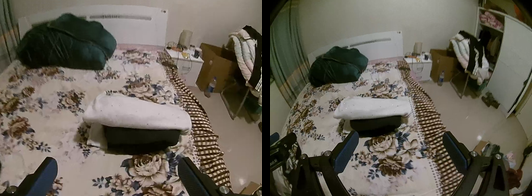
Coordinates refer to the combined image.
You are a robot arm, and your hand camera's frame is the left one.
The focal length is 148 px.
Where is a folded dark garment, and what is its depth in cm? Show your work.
Position in the image: (140, 138)
Endpoints: (105, 139), (177, 142)
Span in pixels = sqrt((177 - 105)^2 + (142 - 139)^2) = 72 px
True span ≈ 32.0 cm
Distance from the camera = focal length * true span / span in pixels = 148 * 32.0 / 72 = 65.8 cm
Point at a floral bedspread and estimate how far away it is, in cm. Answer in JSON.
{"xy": [23, 119], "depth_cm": 77.7}
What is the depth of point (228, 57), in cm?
161.4
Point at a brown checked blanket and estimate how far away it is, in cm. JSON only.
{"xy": [205, 134], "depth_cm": 73.7}
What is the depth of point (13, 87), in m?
0.97
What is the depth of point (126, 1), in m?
1.29
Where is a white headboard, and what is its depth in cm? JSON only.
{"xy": [140, 20], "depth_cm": 141.5}
